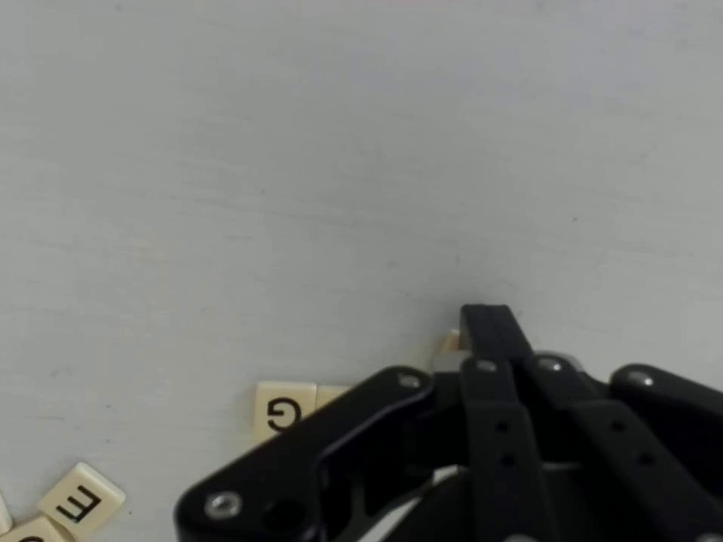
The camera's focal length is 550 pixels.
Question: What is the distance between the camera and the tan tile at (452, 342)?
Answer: 17.3 centimetres

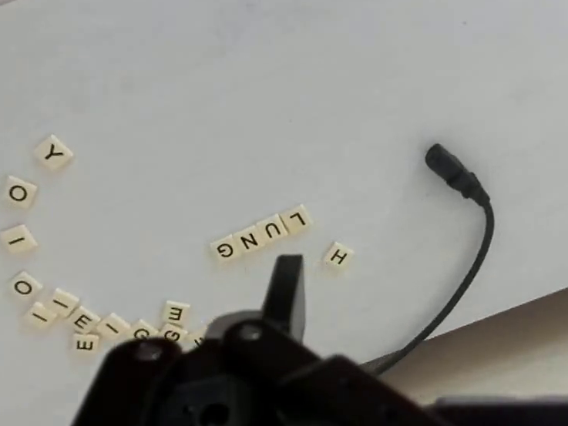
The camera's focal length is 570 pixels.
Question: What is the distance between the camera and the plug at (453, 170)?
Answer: 39.2 centimetres

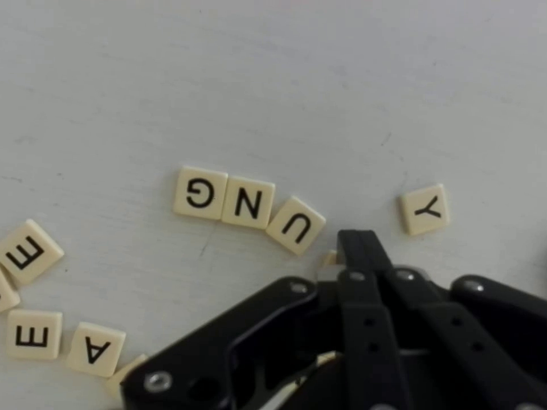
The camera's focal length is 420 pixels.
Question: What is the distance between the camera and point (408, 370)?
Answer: 8.8 centimetres

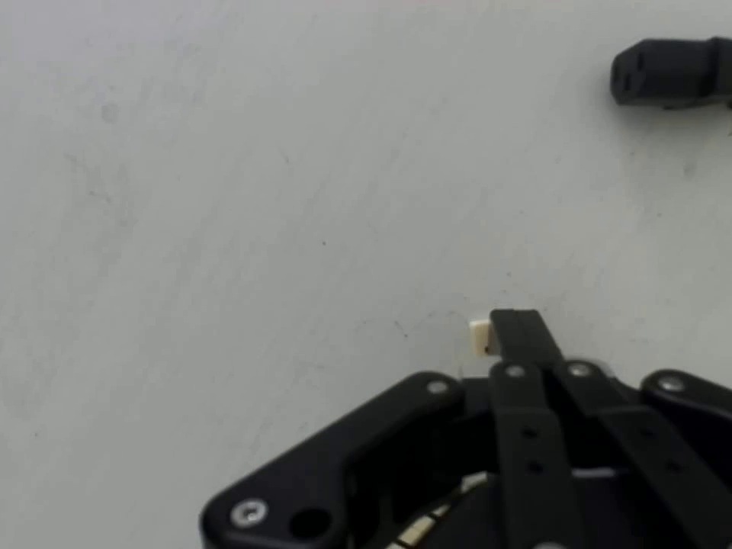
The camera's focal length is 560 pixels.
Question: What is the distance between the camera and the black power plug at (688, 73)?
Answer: 14.7 centimetres

